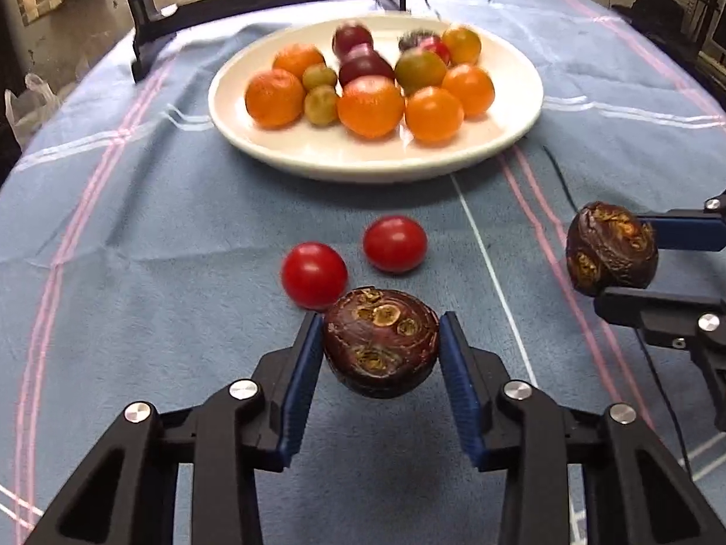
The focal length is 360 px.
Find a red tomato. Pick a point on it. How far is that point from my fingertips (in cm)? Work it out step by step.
Where the fingertips would meet: at (378, 327), depth ~ 13.1 cm
Red tomato: at (395, 241), depth ~ 16.4 cm
Forward = object depth - fingertip depth = 16.4 - 13.1 = 3.3 cm
Right of the fingertips ~ 0.8 cm
Down from the fingertips ~ -3.1 cm
Distance = sqrt(forward**2 + right**2 + down**2) = sqrt(3.3**2 + 0.8**2 + (-3.1)**2) = 4.6 cm
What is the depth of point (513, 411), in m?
0.07
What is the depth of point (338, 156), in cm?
22.3
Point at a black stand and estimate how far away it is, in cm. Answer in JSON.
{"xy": [154, 29], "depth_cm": 35.7}
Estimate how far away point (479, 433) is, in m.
0.07
